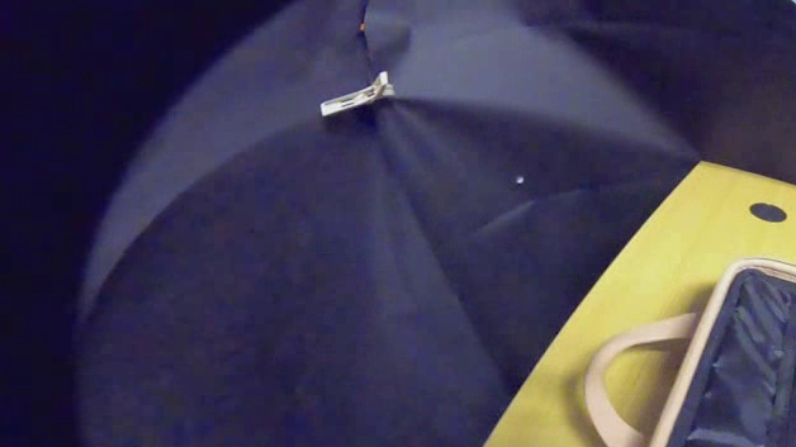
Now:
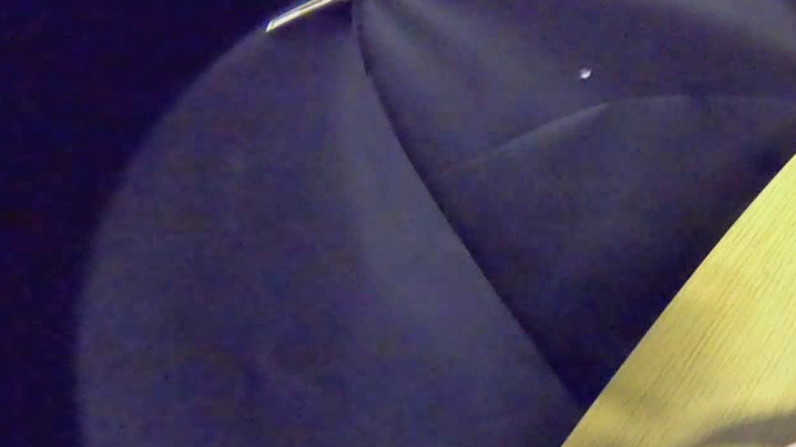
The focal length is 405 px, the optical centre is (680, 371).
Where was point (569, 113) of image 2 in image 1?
[514, 207]
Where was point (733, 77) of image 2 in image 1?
[612, 173]
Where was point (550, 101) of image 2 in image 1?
[502, 201]
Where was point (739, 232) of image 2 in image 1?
[617, 261]
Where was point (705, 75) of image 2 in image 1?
[594, 174]
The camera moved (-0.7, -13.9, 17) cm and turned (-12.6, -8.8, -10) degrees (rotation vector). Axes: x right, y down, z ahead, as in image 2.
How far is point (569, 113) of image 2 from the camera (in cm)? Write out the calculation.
Match in image 1: (514, 207)
Lens distortion: too large to triangulate
Depth: about 28.1 cm
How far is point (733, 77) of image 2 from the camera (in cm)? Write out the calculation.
Match in image 1: (612, 173)
Lens distortion: too large to triangulate
Depth: about 30.1 cm
